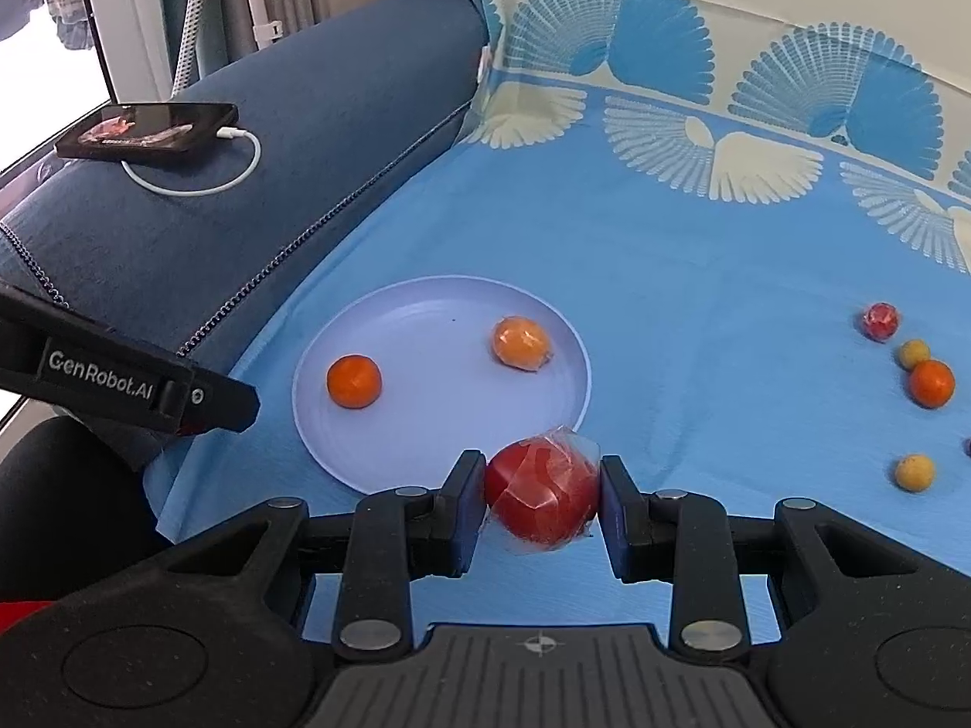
**Question:** Depth check: which is nearer the camera, the plastic-wrapped red fruit at pixel (540, 484) or the orange fruit at pixel (356, 384)? Answer in JSON.
**Answer:** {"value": "plastic-wrapped red fruit"}

**Question:** To grasp the plastic-wrapped red fruit at pixel (540, 484), what opening width is needed, in millimetres? Roughly is fine. Answer in JSON.
**Answer:** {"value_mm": 25}

**Question:** So how far away from us is the tangerine at pixel (931, 384) in this picture, in millimetres? Roughly is fine. Answer in JSON.
**Answer:** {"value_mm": 365}

